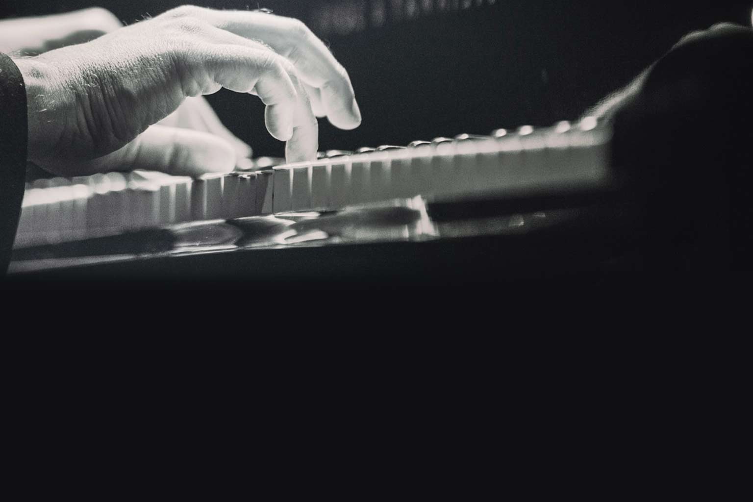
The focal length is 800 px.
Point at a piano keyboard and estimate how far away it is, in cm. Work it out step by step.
Position in the image: (322, 181)
Edge pixels: (19, 221), (607, 149)
Apparent span = sqrt((607 - 19)**2 + (221 - 149)**2) = 592 px
Physical span ~ 33.0 cm
Depth = focal length * physical span / apparent span = 800 * 33.0 / 592 = 44.6 cm
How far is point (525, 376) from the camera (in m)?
0.440
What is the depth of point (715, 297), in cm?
41.7
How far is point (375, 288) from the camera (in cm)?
44.3
